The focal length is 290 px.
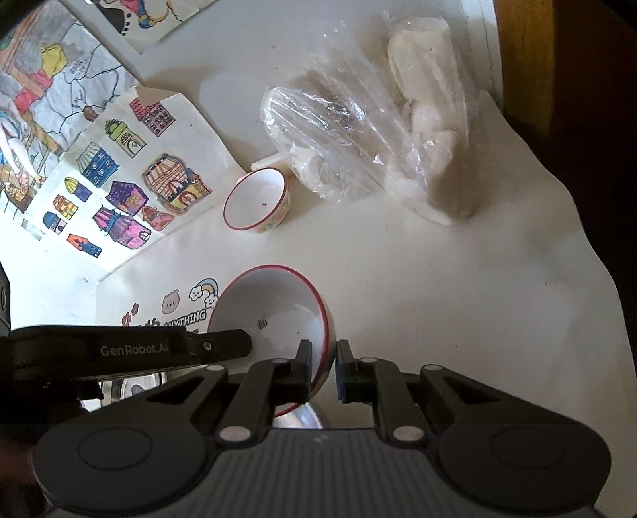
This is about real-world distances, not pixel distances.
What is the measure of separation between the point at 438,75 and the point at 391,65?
1.56 inches

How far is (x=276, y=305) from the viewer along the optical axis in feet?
0.591

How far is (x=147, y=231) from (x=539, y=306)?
21.97 inches

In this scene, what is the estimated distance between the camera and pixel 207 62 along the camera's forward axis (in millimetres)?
248

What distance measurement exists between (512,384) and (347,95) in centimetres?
25.9

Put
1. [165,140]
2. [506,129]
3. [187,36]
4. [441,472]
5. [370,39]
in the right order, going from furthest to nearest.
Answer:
[165,140]
[506,129]
[187,36]
[370,39]
[441,472]

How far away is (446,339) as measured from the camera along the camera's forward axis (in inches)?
8.83

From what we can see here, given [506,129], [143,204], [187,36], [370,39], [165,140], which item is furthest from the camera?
[143,204]

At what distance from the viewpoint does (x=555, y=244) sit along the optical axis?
205 millimetres

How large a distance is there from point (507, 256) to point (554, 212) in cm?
7.3

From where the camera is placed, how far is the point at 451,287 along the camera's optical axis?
239 millimetres

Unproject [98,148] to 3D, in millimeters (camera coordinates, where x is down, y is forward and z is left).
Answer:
(-168, 289, 303)

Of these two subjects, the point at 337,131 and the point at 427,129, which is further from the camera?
the point at 337,131

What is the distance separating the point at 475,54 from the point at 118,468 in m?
0.433

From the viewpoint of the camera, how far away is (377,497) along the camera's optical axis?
0.037 meters

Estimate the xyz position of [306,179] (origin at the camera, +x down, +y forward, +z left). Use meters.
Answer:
(-0.098, 0.301, 0.017)

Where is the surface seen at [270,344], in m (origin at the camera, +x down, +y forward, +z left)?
(0.044, 0.177, 0.032)

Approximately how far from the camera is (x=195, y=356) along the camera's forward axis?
0.130m

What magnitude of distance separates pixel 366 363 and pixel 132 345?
3.61 inches

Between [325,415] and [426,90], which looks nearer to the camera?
[426,90]

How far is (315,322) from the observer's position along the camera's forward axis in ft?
0.540

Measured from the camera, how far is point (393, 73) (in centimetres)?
19.4

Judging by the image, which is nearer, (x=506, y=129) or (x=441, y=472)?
(x=441, y=472)
